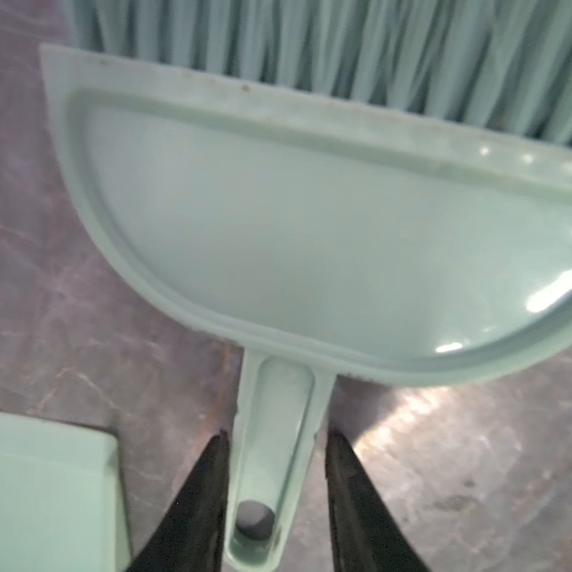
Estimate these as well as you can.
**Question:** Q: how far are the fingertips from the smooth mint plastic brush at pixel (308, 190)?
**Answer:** 70 millimeters

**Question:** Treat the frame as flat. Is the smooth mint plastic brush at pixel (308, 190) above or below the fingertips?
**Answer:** Above

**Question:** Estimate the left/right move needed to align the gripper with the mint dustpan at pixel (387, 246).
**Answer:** Right: 24 millimeters

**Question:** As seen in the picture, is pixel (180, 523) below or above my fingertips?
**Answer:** Below

